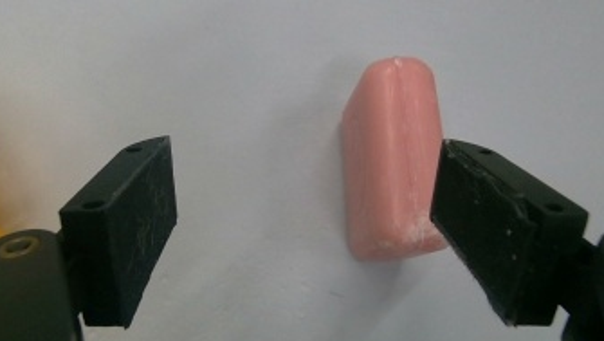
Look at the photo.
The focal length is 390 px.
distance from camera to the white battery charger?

white battery charger not found

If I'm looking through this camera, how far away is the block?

around 14.5cm

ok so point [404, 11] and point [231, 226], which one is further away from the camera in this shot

point [404, 11]

